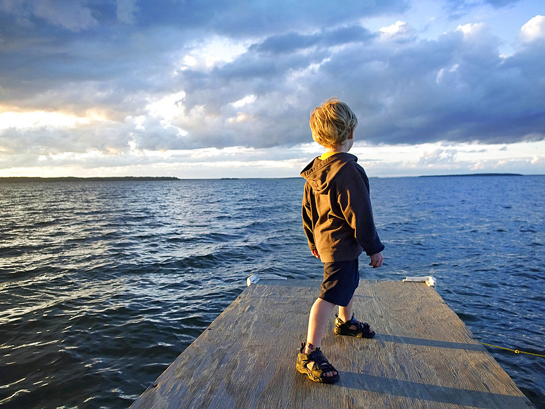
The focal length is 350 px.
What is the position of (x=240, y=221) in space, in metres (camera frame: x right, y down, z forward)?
(-2.11, 1.13, 23.51)

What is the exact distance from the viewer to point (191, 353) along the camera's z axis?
11.0ft

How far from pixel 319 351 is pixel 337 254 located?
0.82m

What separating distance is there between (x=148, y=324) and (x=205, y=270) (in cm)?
419

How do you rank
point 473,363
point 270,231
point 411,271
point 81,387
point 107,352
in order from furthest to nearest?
1. point 270,231
2. point 411,271
3. point 107,352
4. point 81,387
5. point 473,363

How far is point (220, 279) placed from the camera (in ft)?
31.8

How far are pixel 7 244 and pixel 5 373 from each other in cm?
1381

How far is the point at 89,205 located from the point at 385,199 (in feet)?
119

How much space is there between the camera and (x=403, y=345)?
3.42m

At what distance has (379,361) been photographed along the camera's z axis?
3.11 m

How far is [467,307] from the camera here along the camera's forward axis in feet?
24.2

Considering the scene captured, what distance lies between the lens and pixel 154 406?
2576mm

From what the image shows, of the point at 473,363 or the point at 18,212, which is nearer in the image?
the point at 473,363

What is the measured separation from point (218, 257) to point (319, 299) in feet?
31.9

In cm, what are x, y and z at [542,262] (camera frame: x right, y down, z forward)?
(871, 188, 1113)

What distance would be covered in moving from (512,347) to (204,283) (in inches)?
265

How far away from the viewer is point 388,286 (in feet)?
17.3

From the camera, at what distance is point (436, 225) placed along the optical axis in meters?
20.8

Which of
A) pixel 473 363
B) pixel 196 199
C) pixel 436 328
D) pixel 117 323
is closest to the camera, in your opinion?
pixel 473 363

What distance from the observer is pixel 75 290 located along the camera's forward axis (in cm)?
887

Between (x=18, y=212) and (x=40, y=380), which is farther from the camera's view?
(x=18, y=212)

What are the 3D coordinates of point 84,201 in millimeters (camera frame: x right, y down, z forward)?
(-26362, -459, 50326)

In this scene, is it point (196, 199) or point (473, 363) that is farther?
point (196, 199)
